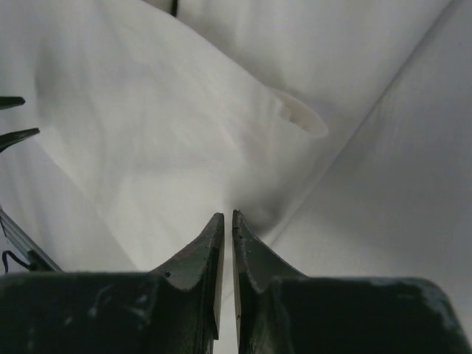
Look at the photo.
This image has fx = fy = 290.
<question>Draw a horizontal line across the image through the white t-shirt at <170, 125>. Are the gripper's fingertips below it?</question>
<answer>Yes.</answer>
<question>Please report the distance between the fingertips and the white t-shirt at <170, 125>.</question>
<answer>~2.9 in.</answer>
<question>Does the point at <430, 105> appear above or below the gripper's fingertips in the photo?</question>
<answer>Above.</answer>
